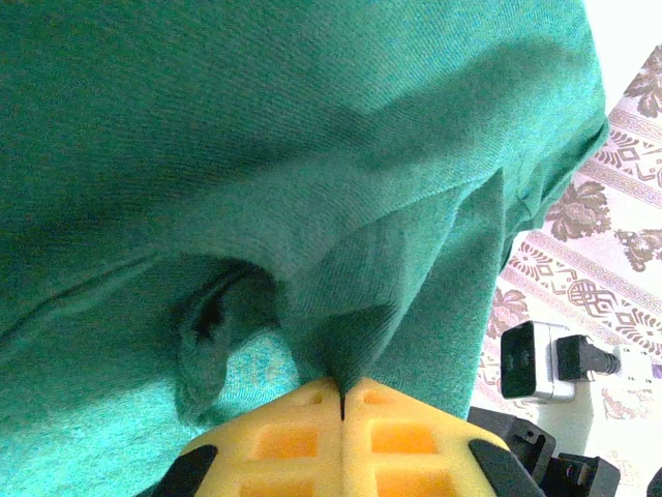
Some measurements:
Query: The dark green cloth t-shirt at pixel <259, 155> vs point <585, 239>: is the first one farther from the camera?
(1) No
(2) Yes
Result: (1)
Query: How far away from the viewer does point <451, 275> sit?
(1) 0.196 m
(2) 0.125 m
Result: (2)
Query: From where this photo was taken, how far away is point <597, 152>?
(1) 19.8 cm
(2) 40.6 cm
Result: (2)
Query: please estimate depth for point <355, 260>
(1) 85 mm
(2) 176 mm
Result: (1)
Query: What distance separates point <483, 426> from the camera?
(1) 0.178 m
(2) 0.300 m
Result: (1)
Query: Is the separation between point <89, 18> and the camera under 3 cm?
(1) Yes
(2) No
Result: (2)
